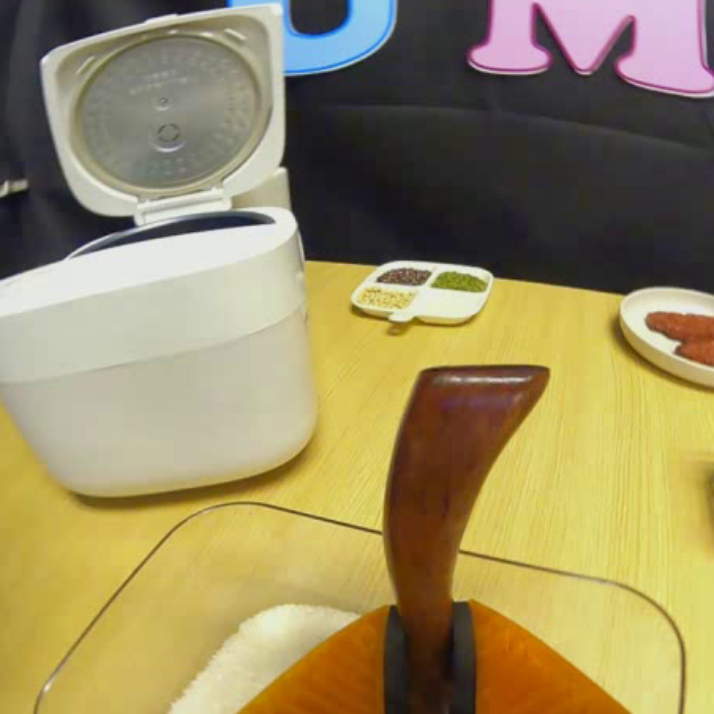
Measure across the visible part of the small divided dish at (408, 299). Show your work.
Actual span ≈ 16.3 cm
Opposite edges: (354, 292), (490, 292)
Apparent span = 490 - 354 = 136 px
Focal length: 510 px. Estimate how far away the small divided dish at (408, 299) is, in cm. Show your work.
Depth = focal length * actual span / apparent span = 510 * 16.3 / 136 = 61.1 cm
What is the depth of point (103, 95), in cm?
31.8
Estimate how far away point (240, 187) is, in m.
0.43
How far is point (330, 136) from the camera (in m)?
0.67
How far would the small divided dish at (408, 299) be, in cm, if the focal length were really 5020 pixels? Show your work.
Depth = focal length * actual span / apparent span = 5020 * 16.3 / 136 = 601.7 cm
